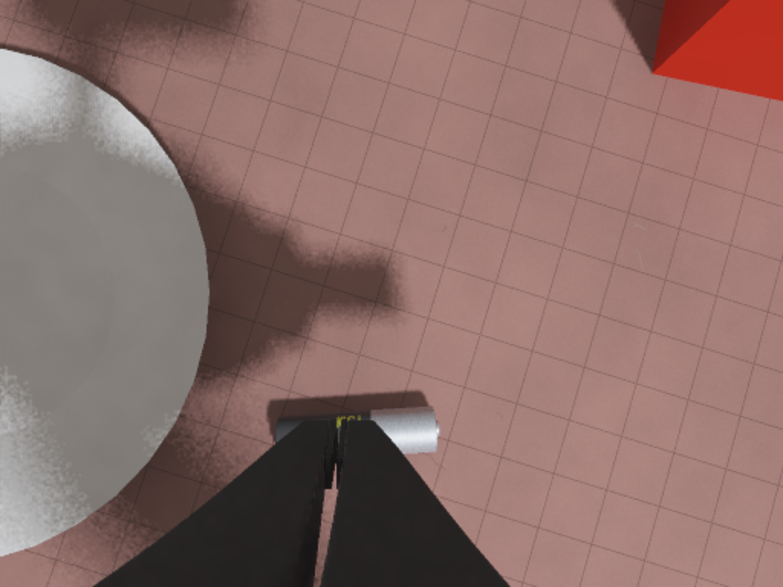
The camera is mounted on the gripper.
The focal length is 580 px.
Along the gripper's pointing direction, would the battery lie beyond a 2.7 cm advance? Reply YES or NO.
YES
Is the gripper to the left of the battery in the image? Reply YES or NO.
YES
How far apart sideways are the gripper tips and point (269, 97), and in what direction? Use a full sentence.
To line the gripper up with point (269, 97), it needs to move 2.9 cm left.
